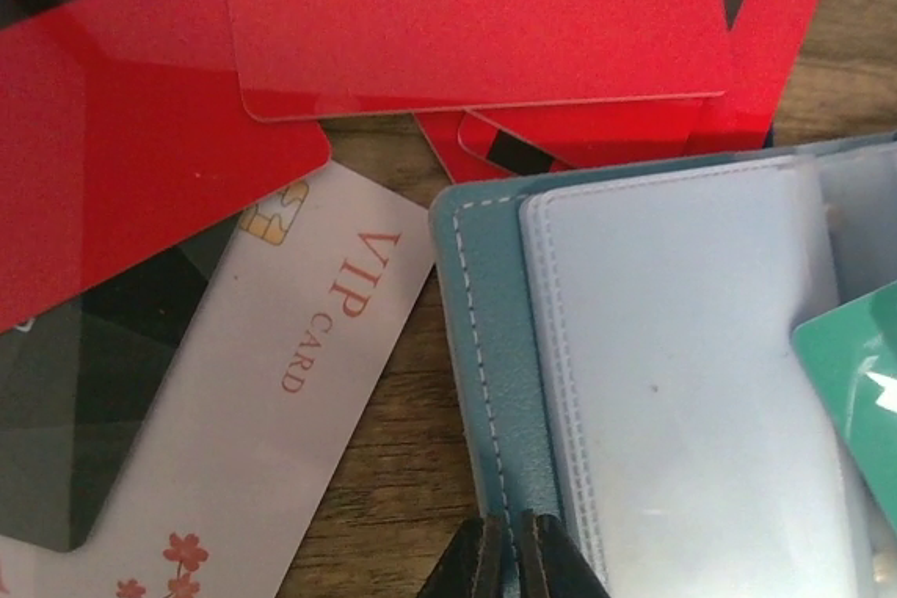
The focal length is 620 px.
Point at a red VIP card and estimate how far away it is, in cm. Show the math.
Pixel: (381, 29)
Edge pixels: (233, 35), (717, 8)
Span in pixels = √((717 − 233)² + (35 − 8)²) = 485 px
Actual span ≈ 8.5 cm
Depth = focal length × actual span ÷ span in pixels = 620 × 8.5 ÷ 485 = 10.9 cm
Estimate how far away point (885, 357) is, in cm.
10.3
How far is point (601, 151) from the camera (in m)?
0.110
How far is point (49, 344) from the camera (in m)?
0.089
